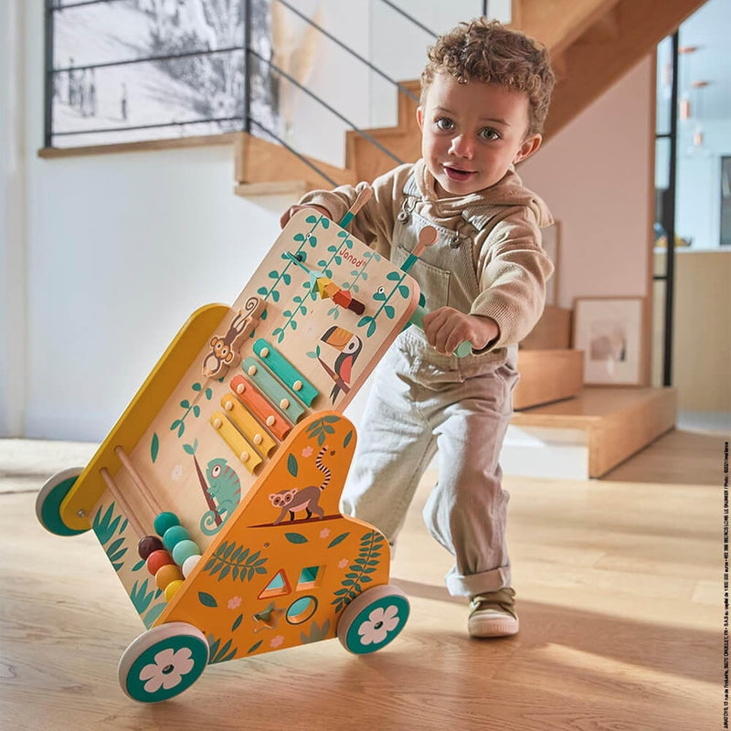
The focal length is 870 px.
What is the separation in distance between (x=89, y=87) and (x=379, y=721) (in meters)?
2.56

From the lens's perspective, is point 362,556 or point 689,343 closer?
point 362,556

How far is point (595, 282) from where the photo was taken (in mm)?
3566

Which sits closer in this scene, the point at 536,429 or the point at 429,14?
the point at 536,429

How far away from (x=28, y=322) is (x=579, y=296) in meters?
2.12

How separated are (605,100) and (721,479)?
1.92m

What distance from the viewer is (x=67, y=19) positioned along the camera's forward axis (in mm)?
2861

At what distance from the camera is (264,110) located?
3.24m

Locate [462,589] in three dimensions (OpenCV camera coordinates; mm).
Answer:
(128, 294, 1135)

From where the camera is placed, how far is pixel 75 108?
2.86 m

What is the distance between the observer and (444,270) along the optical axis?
1.12 metres

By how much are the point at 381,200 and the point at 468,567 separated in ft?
1.69

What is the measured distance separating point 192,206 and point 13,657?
1724 millimetres

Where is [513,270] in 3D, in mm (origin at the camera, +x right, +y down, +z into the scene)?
(171, -109, 998)

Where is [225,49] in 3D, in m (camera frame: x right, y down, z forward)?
(-0.38, -0.86, 2.35)

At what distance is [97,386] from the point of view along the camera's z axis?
2.67m

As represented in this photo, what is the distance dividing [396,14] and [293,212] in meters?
2.36

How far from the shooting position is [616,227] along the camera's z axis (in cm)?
355

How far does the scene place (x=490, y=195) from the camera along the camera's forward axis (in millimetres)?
1103

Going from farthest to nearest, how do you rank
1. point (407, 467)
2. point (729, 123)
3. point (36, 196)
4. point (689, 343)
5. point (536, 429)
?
point (729, 123) > point (689, 343) > point (36, 196) > point (536, 429) > point (407, 467)

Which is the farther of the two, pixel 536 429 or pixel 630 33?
pixel 630 33

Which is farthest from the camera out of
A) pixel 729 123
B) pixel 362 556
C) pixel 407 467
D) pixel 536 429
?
pixel 729 123

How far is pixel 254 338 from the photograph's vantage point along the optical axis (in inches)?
42.1
